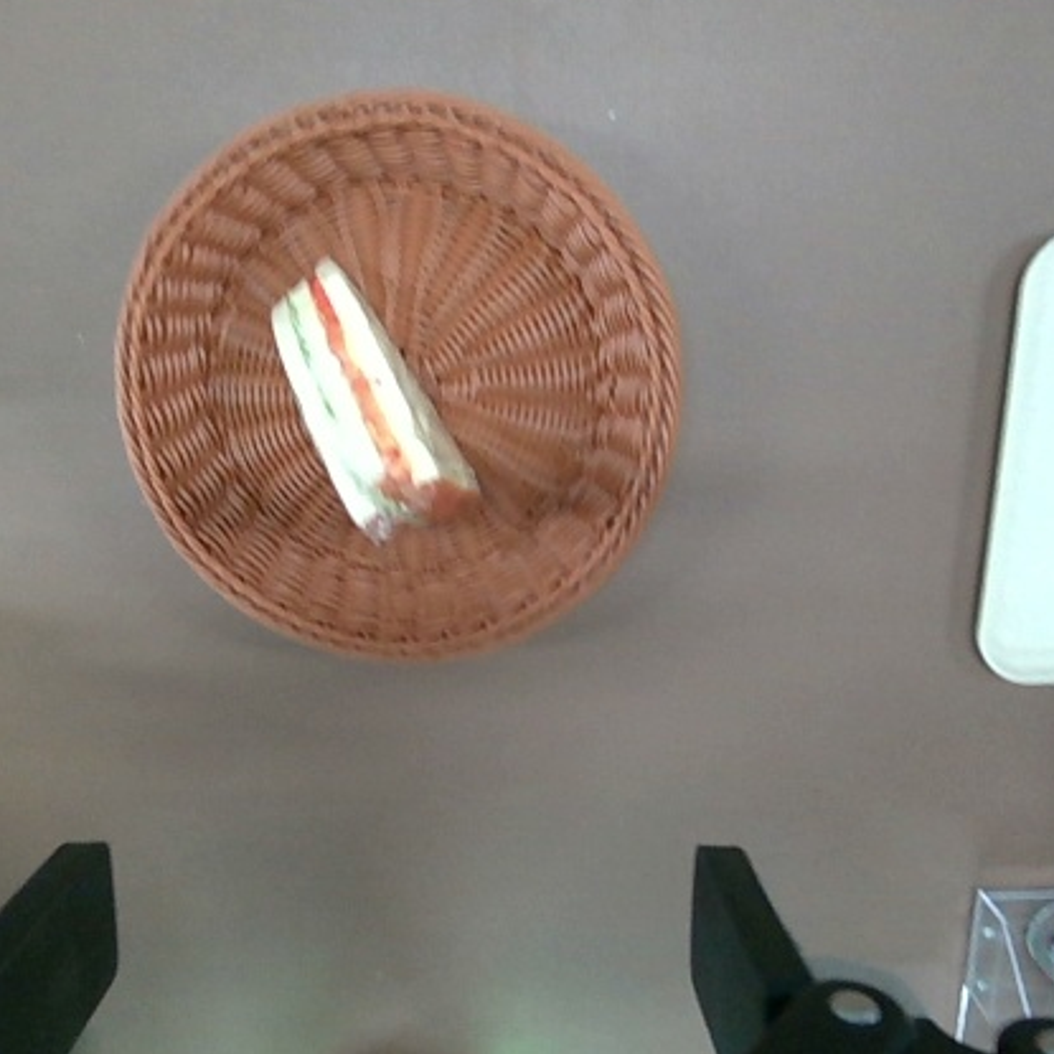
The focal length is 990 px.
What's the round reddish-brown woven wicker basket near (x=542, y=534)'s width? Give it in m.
Approx. 0.289 metres
